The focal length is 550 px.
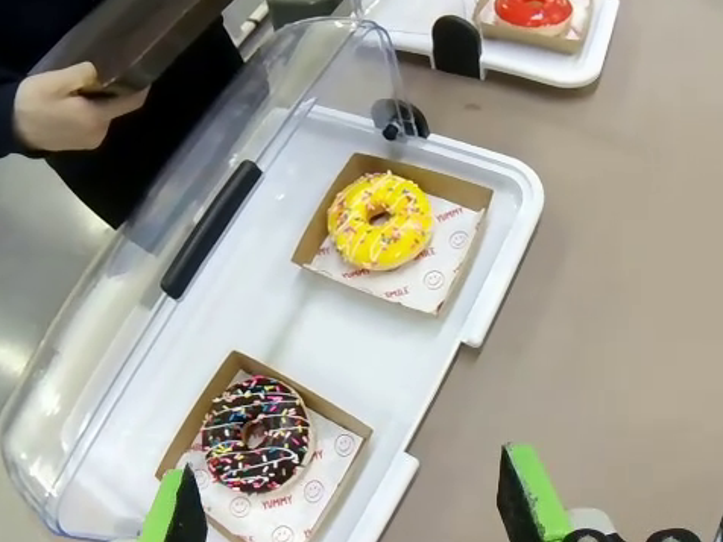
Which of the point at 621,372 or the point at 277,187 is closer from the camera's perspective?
the point at 621,372

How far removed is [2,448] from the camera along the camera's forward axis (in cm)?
30.9

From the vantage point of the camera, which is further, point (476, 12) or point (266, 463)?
point (476, 12)

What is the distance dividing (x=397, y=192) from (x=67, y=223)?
1.778 m

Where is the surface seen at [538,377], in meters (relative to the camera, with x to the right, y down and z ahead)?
(0.145, 0.085, 0.426)

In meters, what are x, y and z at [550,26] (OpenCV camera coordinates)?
(0.215, -0.277, 0.556)

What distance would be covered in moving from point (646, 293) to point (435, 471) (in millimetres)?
237

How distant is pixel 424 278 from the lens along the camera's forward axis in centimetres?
47.2

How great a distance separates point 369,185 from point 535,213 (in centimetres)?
14.9

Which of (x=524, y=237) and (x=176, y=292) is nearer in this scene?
(x=176, y=292)

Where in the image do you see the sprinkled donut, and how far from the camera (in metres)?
(255, 433), 0.407 metres

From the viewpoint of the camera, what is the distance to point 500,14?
0.578m

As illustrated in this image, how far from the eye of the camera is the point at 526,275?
46.7cm

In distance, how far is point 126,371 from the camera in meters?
0.290

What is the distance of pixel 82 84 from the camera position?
1.263ft

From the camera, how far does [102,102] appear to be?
0.397m

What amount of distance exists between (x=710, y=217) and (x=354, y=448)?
1.290 feet

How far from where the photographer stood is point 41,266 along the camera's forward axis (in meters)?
1.798
